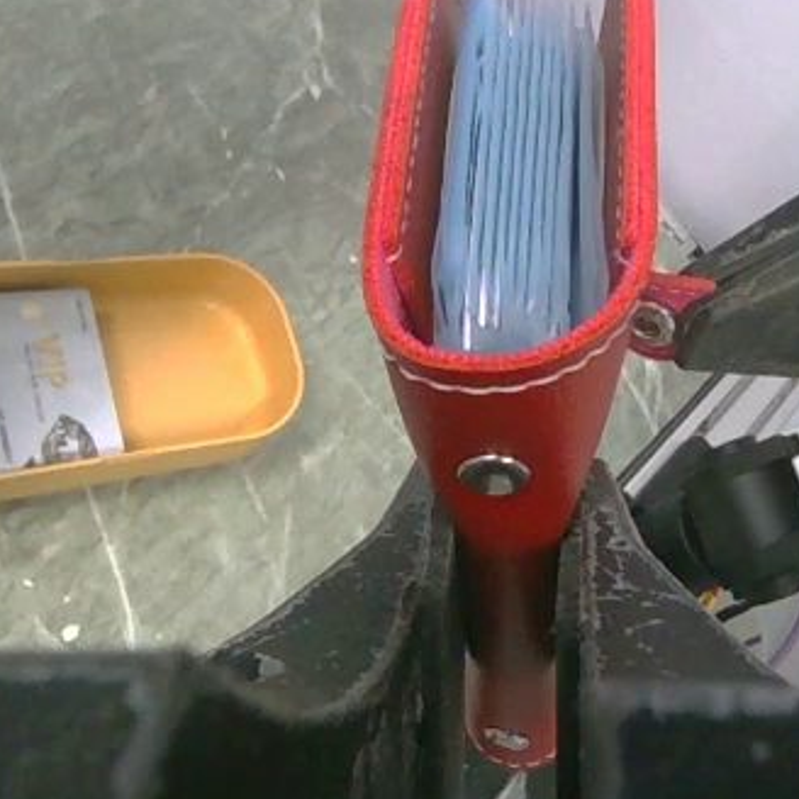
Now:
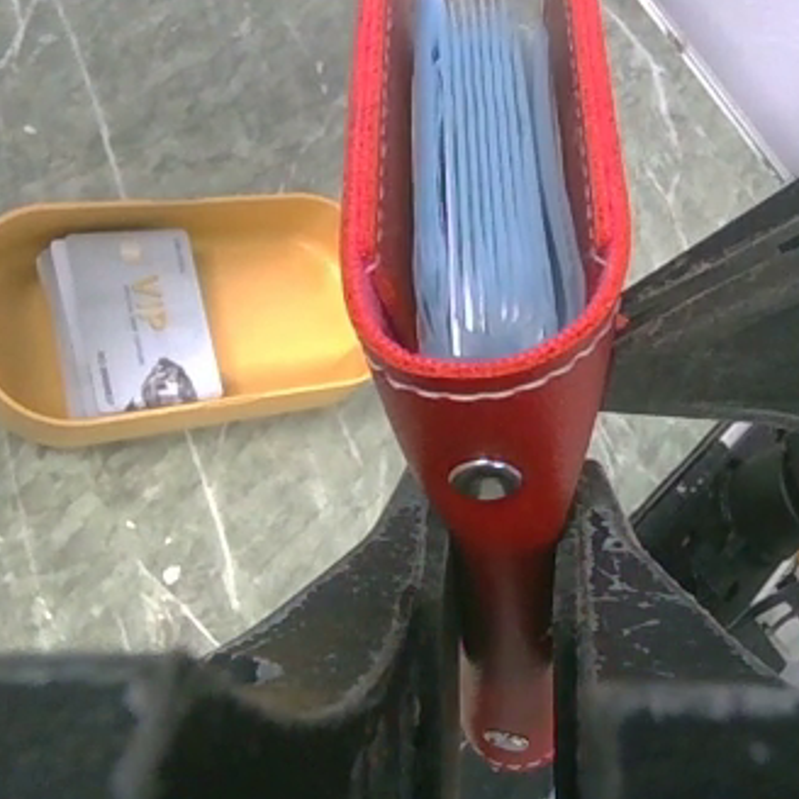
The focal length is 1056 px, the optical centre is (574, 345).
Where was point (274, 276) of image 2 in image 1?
[177, 333]
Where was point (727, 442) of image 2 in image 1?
[630, 491]
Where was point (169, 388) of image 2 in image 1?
[69, 445]
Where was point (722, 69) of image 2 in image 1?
hidden
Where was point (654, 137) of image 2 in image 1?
hidden
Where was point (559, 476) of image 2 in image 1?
on the gripper
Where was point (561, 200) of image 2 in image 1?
moved
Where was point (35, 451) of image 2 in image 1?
out of view
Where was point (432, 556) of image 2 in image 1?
on the gripper
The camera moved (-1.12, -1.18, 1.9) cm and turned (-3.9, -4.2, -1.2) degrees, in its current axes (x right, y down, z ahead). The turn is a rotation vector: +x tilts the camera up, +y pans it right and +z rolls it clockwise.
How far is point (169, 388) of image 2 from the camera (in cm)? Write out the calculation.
Match in image 1: (69, 445)
Lens distortion: small
With the camera's turn undone = (69, 445) rotated by (3.9, 4.2, 1.2) degrees = (162, 361)
Shift in y = 361 - 388 = -27 px
Pixels from centre = 361 - 345 = 16 px
Depth = (focal length · move down - pixels from centre · move ahead) / shift = (1056 · (-1.18) - 16 · 1.9) / (-27) = (-1246.08 - 30.4) / (-27) = -1276.48 / (-27) = 47.3 cm
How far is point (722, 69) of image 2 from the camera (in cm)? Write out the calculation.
Match in image 1: hidden, so can't triangulate
Estimated depth ≈ 84.4 cm
